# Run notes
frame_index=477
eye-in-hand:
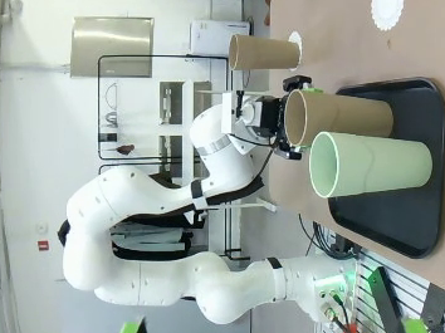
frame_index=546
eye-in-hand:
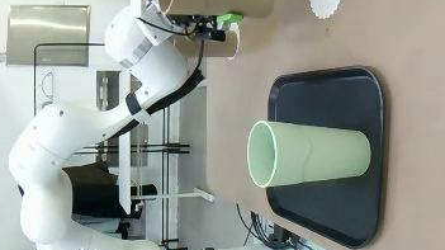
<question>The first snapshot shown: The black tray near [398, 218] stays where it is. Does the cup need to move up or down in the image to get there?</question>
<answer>down</answer>
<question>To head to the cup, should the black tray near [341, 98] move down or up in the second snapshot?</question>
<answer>down</answer>
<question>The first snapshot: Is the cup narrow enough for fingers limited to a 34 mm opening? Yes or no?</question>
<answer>no</answer>
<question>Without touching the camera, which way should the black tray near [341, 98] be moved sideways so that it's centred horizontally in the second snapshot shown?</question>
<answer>left</answer>
